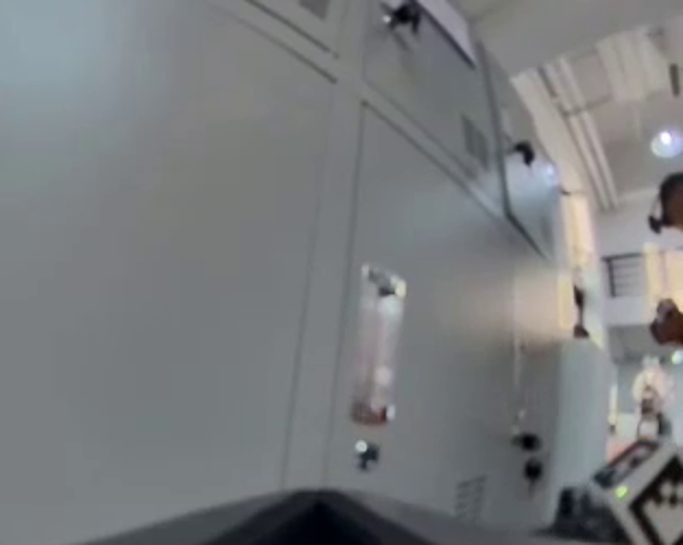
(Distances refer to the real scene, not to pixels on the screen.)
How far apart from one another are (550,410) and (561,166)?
20.883 ft

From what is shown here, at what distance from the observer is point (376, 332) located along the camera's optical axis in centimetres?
23.0

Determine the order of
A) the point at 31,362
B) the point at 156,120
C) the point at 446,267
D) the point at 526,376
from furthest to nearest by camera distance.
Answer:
1. the point at 526,376
2. the point at 446,267
3. the point at 156,120
4. the point at 31,362

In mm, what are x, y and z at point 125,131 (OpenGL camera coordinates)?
(-104, 74, -141)

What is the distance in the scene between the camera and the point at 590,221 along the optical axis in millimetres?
5730

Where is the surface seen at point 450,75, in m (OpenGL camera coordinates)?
(0.156, 0.284, -0.441)

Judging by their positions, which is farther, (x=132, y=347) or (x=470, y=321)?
(x=470, y=321)

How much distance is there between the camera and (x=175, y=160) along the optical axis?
15.7 cm

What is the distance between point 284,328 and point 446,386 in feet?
0.582

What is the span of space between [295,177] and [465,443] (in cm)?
28.9

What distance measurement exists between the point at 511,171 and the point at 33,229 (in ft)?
1.966

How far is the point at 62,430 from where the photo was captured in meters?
0.096

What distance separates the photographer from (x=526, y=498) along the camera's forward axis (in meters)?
0.406

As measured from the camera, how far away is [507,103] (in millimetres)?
612

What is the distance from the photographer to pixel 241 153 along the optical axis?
0.606ft

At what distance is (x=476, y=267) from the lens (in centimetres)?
36.1

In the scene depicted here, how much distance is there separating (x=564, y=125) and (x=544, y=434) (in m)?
6.021

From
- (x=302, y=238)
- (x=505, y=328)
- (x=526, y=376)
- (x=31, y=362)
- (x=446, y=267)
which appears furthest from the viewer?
(x=526, y=376)

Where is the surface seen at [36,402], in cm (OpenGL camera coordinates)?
(-12.1, -4.7, -9.2)

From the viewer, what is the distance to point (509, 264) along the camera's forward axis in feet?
1.440

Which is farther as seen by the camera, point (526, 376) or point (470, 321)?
point (526, 376)

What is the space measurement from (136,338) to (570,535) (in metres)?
0.282
